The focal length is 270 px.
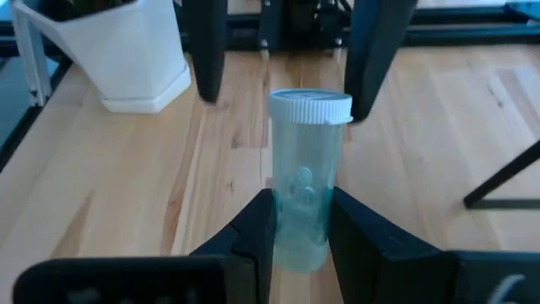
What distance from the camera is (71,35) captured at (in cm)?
24.7

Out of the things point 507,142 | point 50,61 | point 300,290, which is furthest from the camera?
point 50,61

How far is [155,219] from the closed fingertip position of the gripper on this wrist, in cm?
22.3

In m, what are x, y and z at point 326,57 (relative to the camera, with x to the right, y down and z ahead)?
(0.076, -0.141, 0.404)

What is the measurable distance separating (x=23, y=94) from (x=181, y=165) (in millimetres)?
284

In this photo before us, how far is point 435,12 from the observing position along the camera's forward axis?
1.384ft

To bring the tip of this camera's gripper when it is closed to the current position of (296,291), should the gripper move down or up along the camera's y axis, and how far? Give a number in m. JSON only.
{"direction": "down", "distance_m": 0.103}

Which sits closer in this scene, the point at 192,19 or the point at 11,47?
the point at 192,19

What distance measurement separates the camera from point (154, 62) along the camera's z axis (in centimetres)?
31.0

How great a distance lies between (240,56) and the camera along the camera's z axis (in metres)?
0.413

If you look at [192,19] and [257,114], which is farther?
[257,114]

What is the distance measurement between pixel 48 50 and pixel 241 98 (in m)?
0.309

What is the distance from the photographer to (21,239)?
274 millimetres

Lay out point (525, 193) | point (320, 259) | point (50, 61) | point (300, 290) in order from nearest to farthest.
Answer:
point (320, 259) → point (300, 290) → point (525, 193) → point (50, 61)

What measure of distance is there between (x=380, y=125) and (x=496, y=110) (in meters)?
0.149

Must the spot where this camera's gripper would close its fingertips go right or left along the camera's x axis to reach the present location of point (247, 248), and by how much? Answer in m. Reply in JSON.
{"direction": "left", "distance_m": 0.017}

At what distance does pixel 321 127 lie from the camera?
0.089 meters

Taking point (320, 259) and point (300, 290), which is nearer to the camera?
point (320, 259)

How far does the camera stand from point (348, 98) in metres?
0.090

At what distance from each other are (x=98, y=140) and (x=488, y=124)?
1.569 feet

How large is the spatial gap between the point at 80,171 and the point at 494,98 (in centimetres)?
51.7

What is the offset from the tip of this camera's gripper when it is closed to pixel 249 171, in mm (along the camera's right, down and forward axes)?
(-40, 3, 197)

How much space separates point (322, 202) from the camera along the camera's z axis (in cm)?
9.9

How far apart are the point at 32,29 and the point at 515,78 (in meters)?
0.652

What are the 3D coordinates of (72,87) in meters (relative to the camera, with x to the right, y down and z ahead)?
(-0.297, -0.095, 0.394)

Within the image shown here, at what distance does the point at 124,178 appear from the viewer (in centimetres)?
30.8

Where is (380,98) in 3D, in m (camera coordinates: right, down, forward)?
(0.137, -0.071, 0.356)
